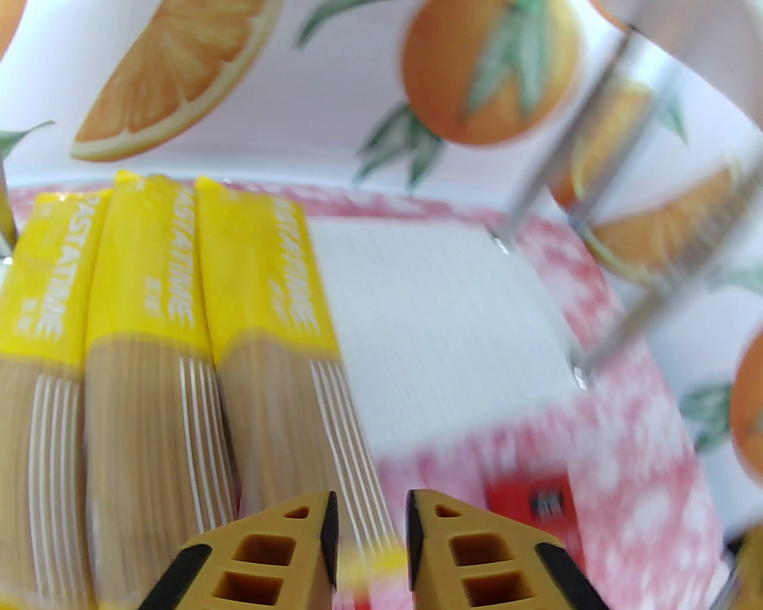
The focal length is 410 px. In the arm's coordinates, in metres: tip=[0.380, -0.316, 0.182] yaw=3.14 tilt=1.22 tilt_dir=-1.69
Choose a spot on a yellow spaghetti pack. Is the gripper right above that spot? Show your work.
Yellow spaghetti pack: pixel (160, 486)
Going straight down, the gripper lands at: (270, 554)
Gap right in the picture ≈ -0.060 m
Gap up in the picture ≈ 0.012 m
Picture right, in the arm's axes = (cos(yaw), sin(yaw)) = (cos(3.14), sin(3.14)) = (-1.000, 0.002)
Picture up, in the arm's axes = (-sin(yaw), cos(yaw)) = (-0.002, -1.000)
Move = gap right * picture right + gap up * picture up = -0.060 * (-1.000, 0.002) + 0.012 * (-0.002, -1.000) = (0.060, -0.012) m
New position = tip + move = (0.380, -0.316) + (0.060, -0.012) = (0.440, -0.328) m
Distance to move = sqrt(0.060^2 + (-0.012)^2) = 0.061 m
Lined up (within 0.02 m)? 0.061 >= 0.02, so no
